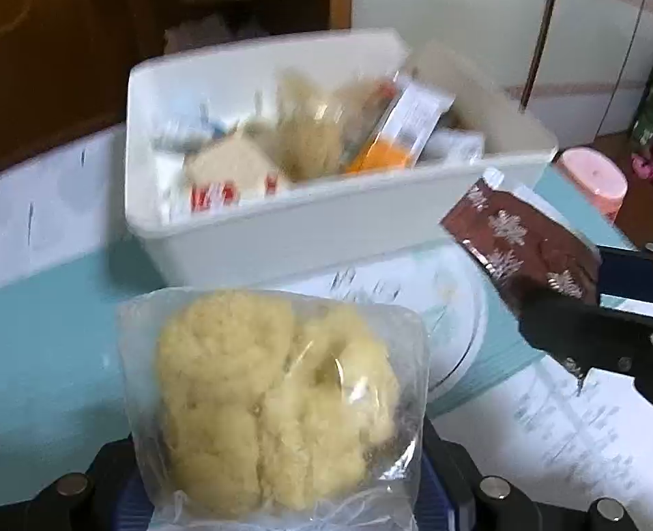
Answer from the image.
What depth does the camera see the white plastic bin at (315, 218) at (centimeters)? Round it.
25 cm
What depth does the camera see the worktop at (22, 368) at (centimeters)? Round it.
24 cm
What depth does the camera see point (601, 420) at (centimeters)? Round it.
24 cm
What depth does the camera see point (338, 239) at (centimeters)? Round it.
28 cm
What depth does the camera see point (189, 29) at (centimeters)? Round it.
111 cm
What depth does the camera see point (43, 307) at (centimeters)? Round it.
28 cm
